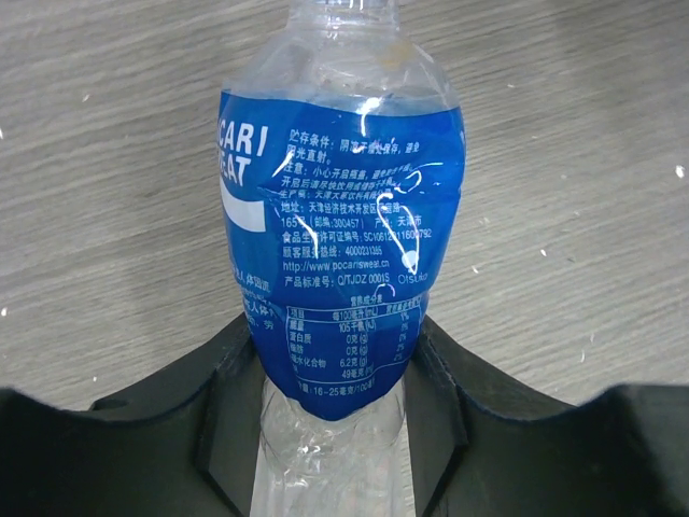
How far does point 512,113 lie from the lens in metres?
0.214

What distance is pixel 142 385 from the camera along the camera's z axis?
0.084 metres

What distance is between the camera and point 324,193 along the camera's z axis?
0.303ft

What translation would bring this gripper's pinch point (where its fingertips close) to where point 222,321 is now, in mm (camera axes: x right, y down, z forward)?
(-49, 9, 54)

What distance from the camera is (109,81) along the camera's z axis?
19.0 cm

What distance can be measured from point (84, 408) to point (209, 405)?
15.2 centimetres

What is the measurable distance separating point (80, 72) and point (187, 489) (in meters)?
0.184

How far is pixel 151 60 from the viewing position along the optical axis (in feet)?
0.630

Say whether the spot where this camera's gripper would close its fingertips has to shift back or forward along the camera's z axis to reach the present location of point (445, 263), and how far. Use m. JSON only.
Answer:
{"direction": "forward", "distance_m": 0.065}

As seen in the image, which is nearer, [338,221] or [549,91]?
[338,221]

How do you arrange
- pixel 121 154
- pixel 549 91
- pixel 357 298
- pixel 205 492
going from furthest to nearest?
pixel 549 91, pixel 121 154, pixel 357 298, pixel 205 492

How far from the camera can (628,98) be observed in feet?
0.727

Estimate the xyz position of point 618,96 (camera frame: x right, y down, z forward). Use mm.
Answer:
(130, -77, 221)

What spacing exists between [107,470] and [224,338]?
6.0 centimetres

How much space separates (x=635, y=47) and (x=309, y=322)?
0.221 m

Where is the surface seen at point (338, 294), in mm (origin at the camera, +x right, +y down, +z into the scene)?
(-1, 8, 98)

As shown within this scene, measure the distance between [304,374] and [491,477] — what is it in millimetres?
52

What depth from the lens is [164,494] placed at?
0.062 meters

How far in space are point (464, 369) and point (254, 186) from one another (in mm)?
55

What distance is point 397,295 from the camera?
0.341 feet

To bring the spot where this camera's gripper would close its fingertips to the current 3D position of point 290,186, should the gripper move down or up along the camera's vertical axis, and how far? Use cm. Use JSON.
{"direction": "up", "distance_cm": 3.3}

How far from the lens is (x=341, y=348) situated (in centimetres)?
10.1

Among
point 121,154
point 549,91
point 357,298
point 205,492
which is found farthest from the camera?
point 549,91

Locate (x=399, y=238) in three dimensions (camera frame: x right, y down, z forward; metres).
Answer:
(0.012, -0.004, 0.100)

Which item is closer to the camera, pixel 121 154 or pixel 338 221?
pixel 338 221

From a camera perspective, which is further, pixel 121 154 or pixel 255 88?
pixel 121 154

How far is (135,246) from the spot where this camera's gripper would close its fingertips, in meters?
0.099
